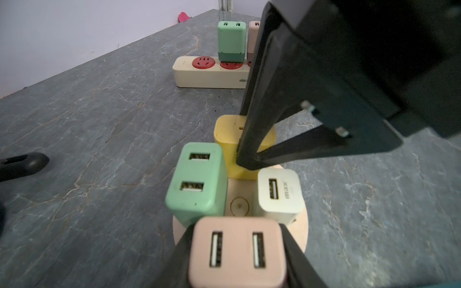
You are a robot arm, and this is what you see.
[request] Find the distance between the yellow plug seen at (229, 125) and the camera. Measure in millimetres. Roughly is fine.
[reply] About 108 mm from the camera.
[request] Find the distance between the green plug seen at (231, 29) and the camera. Measure in millimetres. Roughly is fine.
[reply] About 223 mm from the camera.
[request] Find the distance between the cream power strip seen at (209, 76) and the camera. Measure in millimetres. Roughly is fine.
[reply] About 253 mm from the camera.
[request] Find the distance between the white plug seen at (279, 201) and the camera. Measure in millimetres. Roughly is fine.
[reply] About 77 mm from the camera.
[request] How broad is the green plug seen at (231, 29), in millimetres? Roughly is fine.
[reply] Approximately 39 mm.
